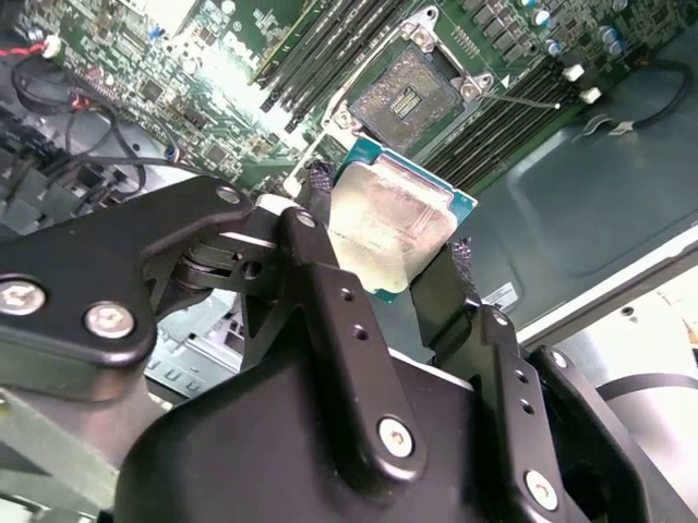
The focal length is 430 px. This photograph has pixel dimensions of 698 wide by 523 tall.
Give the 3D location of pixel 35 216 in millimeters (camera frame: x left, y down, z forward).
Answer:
(193, -27, 265)

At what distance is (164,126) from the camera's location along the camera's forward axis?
298 mm

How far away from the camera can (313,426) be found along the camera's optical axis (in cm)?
6.6

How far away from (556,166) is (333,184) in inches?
8.24

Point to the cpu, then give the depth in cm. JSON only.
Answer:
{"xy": [398, 242], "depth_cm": 14.4}

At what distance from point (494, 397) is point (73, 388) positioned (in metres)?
0.074

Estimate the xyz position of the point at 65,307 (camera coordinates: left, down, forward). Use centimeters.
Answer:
(3.9, 0.7, 6.0)

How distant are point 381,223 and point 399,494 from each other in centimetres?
9.3

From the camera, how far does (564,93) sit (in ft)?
0.929

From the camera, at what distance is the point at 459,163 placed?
31.4 centimetres

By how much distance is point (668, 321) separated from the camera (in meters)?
0.376

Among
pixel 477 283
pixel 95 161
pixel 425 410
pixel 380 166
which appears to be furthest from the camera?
pixel 95 161

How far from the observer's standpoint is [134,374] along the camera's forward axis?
0.062 m

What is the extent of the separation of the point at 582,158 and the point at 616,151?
0.072 feet

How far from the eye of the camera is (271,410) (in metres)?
0.065

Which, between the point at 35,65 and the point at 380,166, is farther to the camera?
the point at 35,65

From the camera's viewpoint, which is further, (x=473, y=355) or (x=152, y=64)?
(x=152, y=64)

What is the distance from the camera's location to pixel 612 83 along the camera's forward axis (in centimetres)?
28.1
